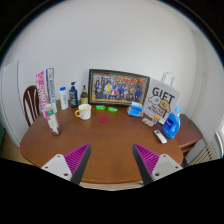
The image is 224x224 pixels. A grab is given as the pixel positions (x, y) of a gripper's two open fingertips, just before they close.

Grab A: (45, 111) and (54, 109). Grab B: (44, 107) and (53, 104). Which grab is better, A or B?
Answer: A

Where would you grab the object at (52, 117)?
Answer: [[44, 112], [54, 108]]

